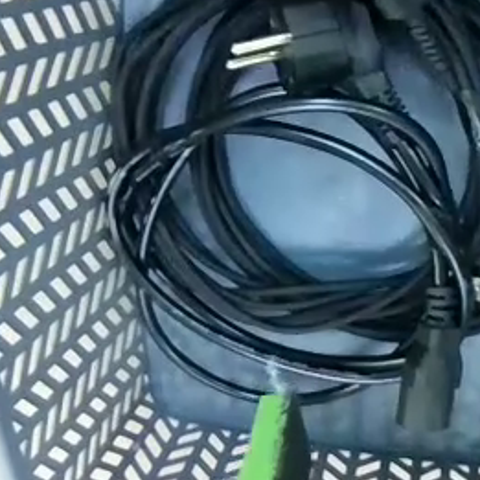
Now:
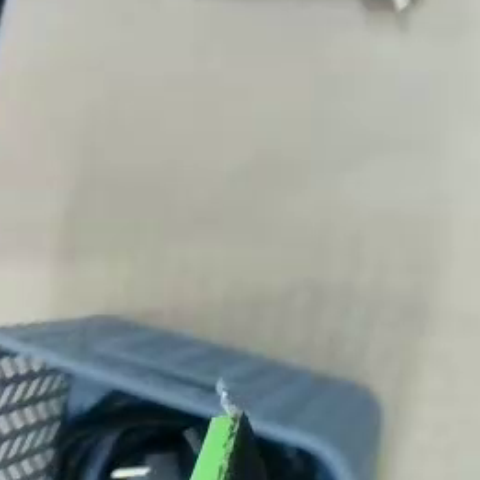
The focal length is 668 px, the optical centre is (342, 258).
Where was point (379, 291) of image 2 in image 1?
out of view
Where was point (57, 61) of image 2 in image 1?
out of view
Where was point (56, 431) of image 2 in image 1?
[109, 54]
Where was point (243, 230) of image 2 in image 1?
out of view
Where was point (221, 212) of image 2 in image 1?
out of view
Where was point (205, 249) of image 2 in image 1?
out of view
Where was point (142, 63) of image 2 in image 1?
out of view
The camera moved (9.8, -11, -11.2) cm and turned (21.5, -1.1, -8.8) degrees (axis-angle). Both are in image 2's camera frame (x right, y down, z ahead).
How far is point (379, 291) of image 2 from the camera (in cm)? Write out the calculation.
Same point in image 1: out of view, so can't triangulate
Estimated depth ≈ 36.5 cm
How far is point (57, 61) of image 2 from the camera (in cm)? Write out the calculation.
Same point in image 1: out of view, so can't triangulate
Estimated depth ≈ 40.5 cm
